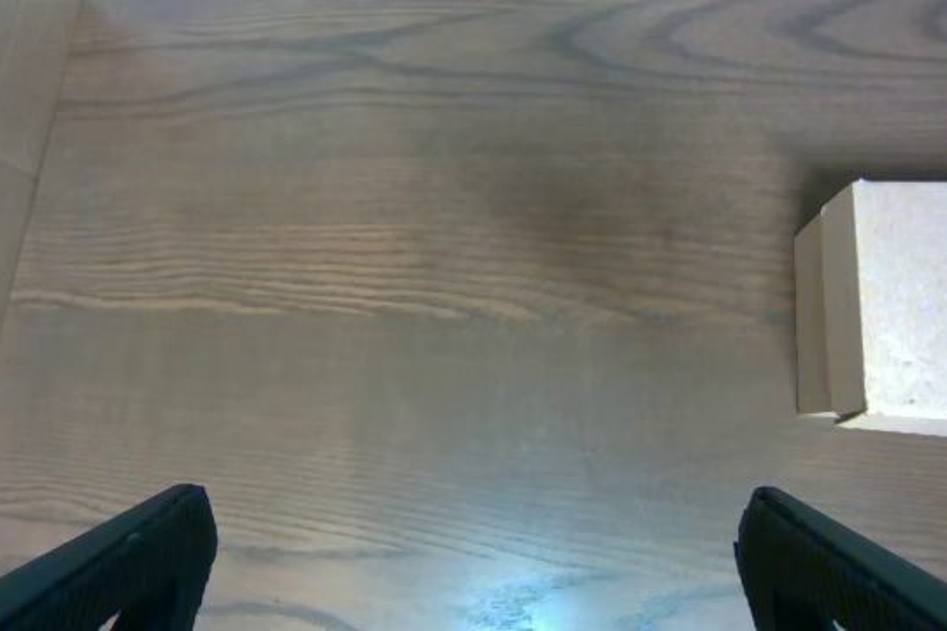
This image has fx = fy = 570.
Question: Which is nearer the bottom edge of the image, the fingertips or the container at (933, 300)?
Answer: the fingertips

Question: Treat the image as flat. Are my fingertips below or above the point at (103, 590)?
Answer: above

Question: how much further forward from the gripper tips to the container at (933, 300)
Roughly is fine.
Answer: 21 centimeters

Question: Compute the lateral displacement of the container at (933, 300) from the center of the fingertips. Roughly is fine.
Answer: 25 centimeters to the right

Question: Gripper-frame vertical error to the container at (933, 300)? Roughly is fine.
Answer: 6 centimeters down

